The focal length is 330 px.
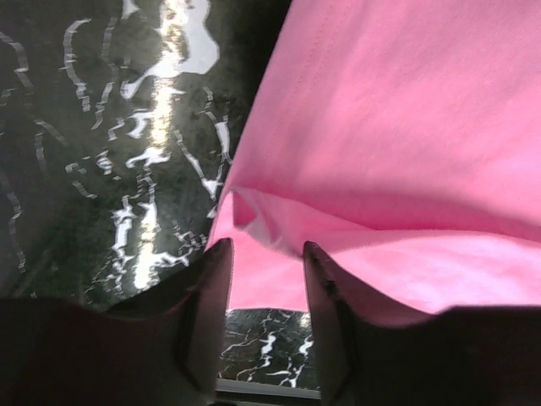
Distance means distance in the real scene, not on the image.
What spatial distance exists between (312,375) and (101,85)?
30.5 centimetres

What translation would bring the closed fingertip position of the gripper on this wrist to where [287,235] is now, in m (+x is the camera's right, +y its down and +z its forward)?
(0.010, -0.004, 0.018)

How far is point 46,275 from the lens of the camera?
223mm

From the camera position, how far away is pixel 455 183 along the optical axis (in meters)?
0.182

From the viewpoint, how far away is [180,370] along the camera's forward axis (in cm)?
6.6

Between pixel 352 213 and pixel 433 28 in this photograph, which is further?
pixel 352 213

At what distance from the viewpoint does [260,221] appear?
156mm

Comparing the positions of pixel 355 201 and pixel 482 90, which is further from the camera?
pixel 355 201

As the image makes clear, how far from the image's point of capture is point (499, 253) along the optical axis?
210mm

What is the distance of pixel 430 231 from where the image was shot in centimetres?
19.8

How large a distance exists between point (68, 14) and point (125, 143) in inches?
2.26

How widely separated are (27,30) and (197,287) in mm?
131

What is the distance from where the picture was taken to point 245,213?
0.163 meters

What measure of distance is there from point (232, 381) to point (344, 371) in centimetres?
29.7

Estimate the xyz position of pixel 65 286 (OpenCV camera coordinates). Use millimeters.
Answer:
(-146, 57, 230)

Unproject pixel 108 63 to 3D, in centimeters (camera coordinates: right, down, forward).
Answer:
(-7.1, -6.2, 14.2)

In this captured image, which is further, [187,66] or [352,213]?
[352,213]

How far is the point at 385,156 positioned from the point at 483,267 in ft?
0.395

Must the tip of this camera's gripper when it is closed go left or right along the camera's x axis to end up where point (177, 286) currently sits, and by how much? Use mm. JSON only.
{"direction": "left", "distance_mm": 24}

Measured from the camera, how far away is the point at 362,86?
14.8 centimetres

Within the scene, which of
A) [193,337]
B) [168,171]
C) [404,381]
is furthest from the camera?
[168,171]

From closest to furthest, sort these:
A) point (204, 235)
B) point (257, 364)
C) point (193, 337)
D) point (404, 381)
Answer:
1. point (404, 381)
2. point (193, 337)
3. point (204, 235)
4. point (257, 364)

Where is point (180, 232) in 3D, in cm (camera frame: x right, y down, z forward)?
(-5.6, 1.6, 20.3)

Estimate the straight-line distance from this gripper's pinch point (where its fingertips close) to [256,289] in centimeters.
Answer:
7.4

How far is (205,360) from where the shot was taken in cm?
8.9

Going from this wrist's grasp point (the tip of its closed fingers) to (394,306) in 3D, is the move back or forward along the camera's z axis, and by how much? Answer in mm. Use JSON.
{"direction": "back", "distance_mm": 73}
